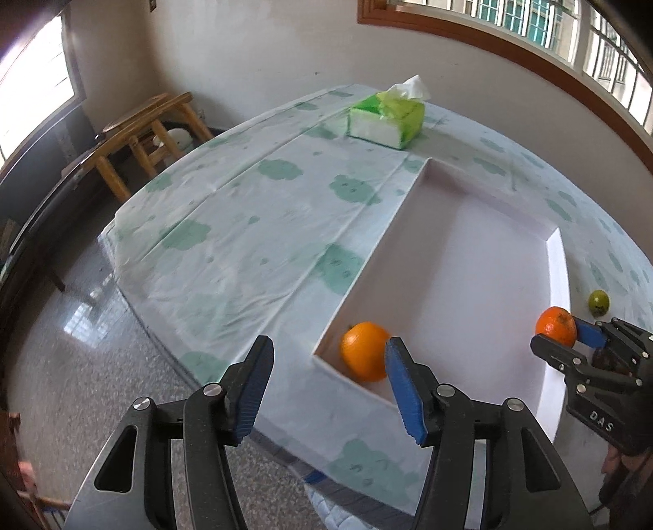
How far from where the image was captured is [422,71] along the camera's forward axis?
0.579 m

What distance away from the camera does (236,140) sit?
1.189 ft

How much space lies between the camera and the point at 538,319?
162 millimetres

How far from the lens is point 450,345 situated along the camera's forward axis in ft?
0.587

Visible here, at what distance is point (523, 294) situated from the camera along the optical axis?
0.203 metres

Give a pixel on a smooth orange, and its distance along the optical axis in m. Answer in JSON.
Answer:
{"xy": [364, 356], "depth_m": 0.150}

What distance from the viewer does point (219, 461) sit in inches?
1.79

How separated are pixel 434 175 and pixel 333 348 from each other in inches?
10.04

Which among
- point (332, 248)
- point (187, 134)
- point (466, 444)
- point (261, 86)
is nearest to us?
point (466, 444)

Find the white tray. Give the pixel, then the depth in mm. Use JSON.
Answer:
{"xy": [460, 260], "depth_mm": 224}

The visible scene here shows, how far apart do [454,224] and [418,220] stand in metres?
0.045

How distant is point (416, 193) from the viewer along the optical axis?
0.272m

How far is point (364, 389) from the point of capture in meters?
0.146

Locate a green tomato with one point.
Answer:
(598, 303)

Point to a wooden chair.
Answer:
(151,131)

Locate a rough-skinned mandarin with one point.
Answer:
(555, 325)

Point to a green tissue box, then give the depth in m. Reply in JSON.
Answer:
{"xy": [386, 118], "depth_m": 0.310}

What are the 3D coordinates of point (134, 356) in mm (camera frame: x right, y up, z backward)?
(-778, -323, -749)

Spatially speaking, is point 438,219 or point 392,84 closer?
point 438,219

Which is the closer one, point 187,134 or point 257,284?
point 257,284

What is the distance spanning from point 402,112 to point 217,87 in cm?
148.3

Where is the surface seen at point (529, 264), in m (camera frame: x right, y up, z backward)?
(0.236, 0.013, -0.224)

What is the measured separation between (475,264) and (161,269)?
32.1cm
